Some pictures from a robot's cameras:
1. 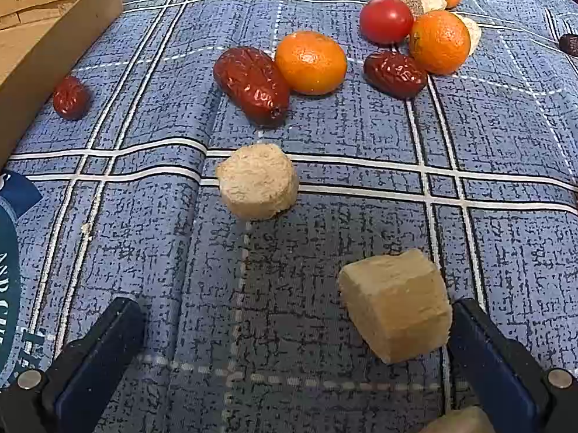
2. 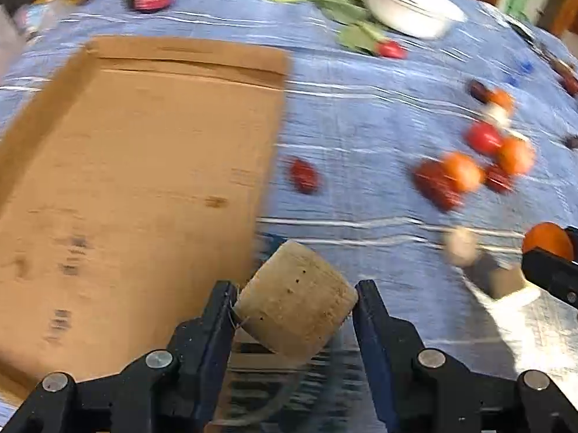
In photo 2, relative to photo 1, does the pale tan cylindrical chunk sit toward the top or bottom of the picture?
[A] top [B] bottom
[B]
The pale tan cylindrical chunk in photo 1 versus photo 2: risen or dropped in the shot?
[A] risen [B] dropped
[A]
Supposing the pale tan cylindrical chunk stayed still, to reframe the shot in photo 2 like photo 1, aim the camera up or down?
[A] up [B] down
[B]
